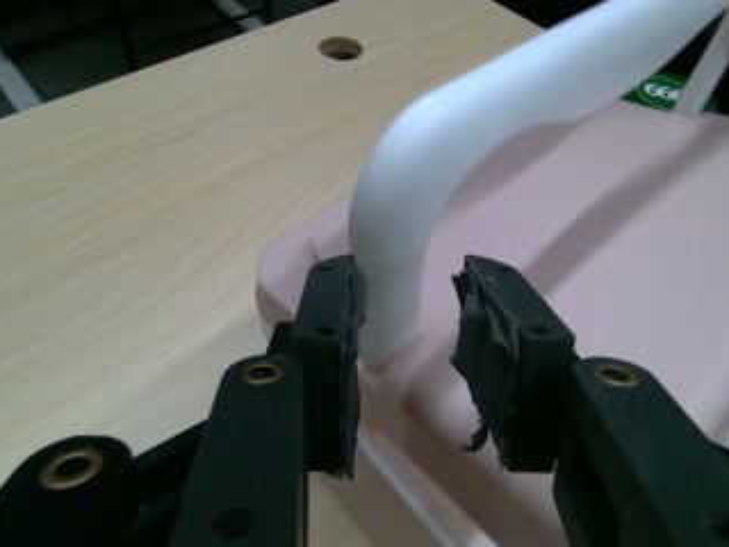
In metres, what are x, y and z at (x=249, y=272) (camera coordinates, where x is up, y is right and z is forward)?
(0.001, -0.085, 0.367)

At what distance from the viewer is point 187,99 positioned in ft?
1.576

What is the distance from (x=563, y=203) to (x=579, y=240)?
0.020 meters

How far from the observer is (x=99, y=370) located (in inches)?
12.34

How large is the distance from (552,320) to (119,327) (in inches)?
12.61

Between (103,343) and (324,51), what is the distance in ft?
1.294

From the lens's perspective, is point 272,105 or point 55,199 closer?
point 55,199

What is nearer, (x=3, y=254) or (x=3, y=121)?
(x=3, y=254)

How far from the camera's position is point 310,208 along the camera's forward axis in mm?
411

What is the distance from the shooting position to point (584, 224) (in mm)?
187

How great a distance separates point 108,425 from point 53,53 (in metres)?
1.660

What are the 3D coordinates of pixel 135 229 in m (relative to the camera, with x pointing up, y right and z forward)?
(0.034, -0.176, 0.381)

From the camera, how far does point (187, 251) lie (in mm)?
373

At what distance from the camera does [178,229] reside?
0.385 m

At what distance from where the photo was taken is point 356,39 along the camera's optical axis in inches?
22.52

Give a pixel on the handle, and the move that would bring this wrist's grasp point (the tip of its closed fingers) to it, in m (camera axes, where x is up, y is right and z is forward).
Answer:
(522, 108), offset (0.040, 0.021, -0.016)

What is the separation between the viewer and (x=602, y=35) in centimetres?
10.8

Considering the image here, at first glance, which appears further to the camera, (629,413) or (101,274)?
(101,274)
